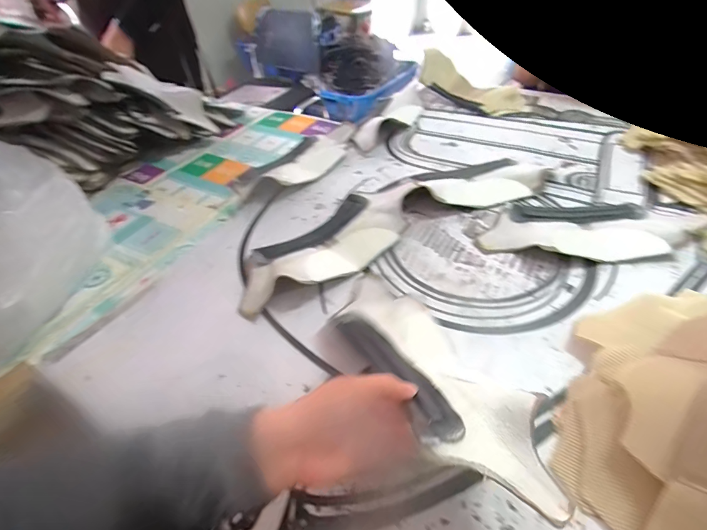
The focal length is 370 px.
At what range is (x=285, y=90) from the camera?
6.223ft

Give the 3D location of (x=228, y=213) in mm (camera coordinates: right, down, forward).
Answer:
(-229, -94, 683)

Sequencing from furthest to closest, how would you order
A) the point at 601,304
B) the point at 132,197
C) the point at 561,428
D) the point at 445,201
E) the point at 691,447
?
the point at 132,197 → the point at 445,201 → the point at 601,304 → the point at 561,428 → the point at 691,447

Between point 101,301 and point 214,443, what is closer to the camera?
point 214,443

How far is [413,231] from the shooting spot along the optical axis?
2.051ft

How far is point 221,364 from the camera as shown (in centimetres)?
46.7

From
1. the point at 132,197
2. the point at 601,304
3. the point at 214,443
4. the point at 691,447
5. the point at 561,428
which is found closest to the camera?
the point at 214,443

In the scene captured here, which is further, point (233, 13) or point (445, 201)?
point (233, 13)

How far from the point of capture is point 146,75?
2.894ft

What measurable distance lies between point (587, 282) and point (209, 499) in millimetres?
539

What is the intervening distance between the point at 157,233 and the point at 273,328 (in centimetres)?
32.7

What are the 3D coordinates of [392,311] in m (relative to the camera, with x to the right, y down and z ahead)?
(0.051, 0.062, 0.492)

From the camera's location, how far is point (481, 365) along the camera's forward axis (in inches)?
17.85

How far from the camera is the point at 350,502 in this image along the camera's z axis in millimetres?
358

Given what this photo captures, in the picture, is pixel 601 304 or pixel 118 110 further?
pixel 118 110

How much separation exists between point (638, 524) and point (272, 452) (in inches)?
12.63

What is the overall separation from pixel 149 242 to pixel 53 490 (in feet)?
1.481

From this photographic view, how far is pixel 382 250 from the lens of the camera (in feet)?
1.936

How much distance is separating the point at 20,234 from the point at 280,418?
1.453ft

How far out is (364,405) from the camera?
306 millimetres

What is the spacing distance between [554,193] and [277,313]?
0.544m

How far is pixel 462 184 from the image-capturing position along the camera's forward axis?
0.685 meters

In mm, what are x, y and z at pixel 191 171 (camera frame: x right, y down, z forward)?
(-350, -203, 805)
